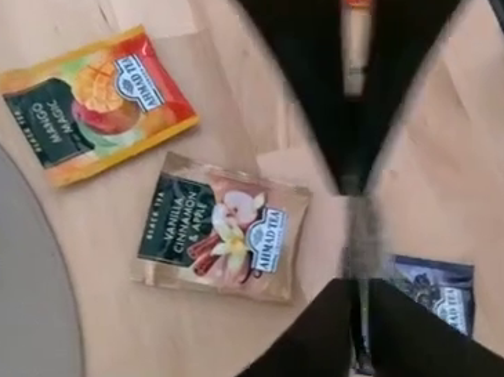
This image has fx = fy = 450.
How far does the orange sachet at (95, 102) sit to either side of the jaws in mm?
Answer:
left by 121 mm
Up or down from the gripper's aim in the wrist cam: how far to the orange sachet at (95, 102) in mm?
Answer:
up by 36 mm
